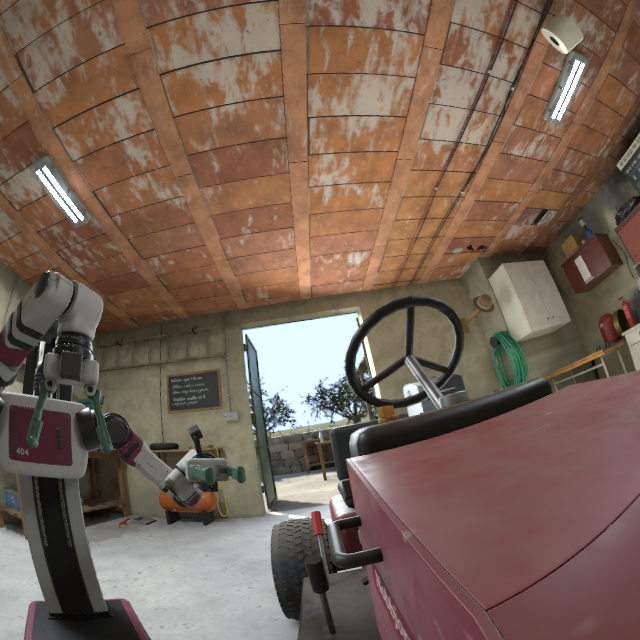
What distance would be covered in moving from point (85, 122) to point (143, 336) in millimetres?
2990

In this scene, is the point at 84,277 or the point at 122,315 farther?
the point at 122,315

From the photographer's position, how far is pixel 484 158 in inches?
76.86

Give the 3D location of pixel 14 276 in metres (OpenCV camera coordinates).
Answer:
(-3.286, -0.468, 1.909)

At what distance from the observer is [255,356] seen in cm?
449.3

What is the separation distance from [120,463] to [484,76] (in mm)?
5046

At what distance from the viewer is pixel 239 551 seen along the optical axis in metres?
1.634

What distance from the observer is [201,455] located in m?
0.535

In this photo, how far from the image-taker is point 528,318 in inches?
106.84

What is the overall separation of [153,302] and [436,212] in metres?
3.298

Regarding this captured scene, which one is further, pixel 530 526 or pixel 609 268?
pixel 609 268

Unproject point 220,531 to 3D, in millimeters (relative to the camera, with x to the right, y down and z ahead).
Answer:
(-938, 1993, 2163)

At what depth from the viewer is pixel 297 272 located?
10.490 ft

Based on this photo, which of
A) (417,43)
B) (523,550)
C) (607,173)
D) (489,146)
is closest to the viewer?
(523,550)

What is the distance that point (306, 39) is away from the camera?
1.052 metres

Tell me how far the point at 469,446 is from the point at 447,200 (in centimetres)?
271.1

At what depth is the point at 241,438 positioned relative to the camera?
120.73 inches

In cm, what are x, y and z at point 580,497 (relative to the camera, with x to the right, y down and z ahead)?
(13.0, 8.8, 8.6)

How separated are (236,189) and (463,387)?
2.721 meters

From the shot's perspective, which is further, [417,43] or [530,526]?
[417,43]

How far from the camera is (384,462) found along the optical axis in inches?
12.02

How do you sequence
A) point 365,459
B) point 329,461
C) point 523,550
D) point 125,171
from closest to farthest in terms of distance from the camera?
point 523,550
point 365,459
point 125,171
point 329,461

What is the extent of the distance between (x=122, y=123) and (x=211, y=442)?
10.413 ft
